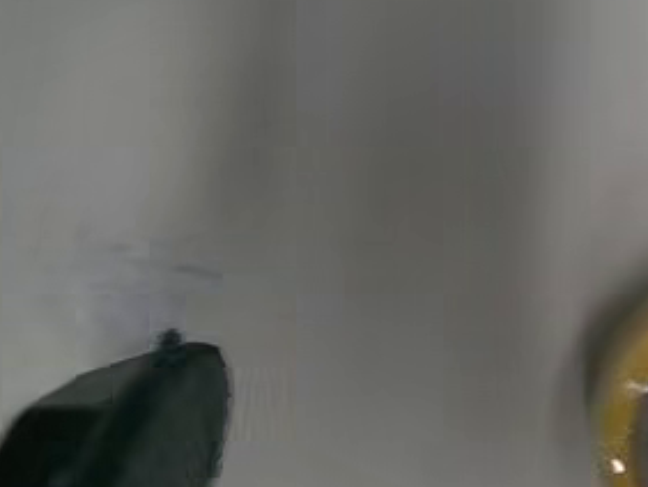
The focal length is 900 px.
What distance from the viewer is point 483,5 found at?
5.02 inches

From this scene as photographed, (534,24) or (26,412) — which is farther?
(534,24)

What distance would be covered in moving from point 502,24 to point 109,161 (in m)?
0.061

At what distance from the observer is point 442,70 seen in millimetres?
129

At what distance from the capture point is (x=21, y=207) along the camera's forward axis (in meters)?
0.141

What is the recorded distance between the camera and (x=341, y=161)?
0.436 feet

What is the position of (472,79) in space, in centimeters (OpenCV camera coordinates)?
(2.1, -2.4, 12.8)

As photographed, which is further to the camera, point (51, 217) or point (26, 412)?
point (51, 217)

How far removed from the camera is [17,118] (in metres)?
0.141

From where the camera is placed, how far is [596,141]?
12.4 centimetres

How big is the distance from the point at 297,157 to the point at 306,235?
0.012 m

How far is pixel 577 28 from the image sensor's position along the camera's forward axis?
0.124m

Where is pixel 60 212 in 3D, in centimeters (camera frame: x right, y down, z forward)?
(-3.9, -0.5, 14.1)

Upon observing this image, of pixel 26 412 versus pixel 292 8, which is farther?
pixel 292 8

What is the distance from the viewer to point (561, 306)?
0.409ft

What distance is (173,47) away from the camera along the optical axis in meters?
0.138

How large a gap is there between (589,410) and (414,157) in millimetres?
44

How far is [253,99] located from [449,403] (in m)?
0.053

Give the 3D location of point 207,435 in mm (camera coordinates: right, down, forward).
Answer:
(-13, 21, 103)
